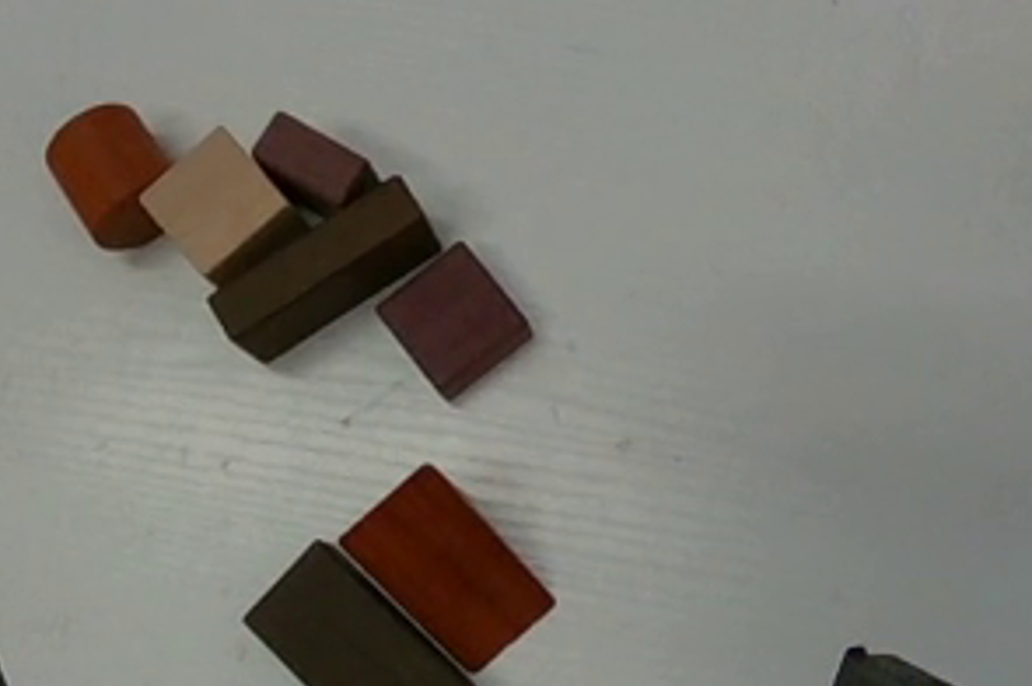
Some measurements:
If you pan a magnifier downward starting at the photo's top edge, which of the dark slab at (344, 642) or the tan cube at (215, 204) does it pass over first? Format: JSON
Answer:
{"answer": "the tan cube"}
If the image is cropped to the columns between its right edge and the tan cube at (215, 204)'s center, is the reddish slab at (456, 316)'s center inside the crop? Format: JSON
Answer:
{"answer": "yes"}
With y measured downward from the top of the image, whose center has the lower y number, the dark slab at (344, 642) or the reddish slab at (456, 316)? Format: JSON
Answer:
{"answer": "the reddish slab"}
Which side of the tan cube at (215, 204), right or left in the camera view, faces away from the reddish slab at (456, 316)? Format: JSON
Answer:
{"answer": "left"}
